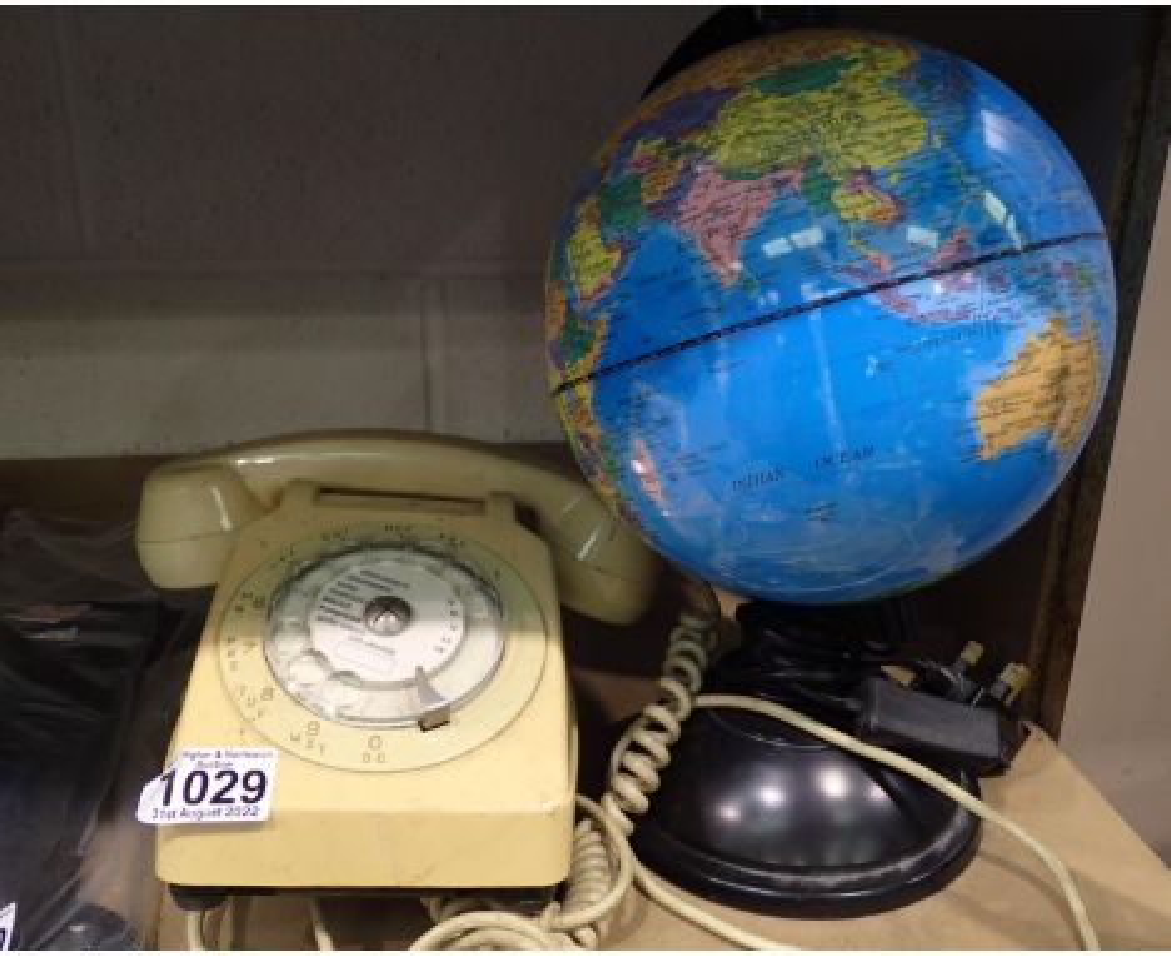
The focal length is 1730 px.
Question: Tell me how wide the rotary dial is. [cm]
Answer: 10.0 centimetres.

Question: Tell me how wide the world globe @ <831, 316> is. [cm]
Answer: 21.1 centimetres.

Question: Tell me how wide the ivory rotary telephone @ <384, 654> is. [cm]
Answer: 19.3 centimetres.

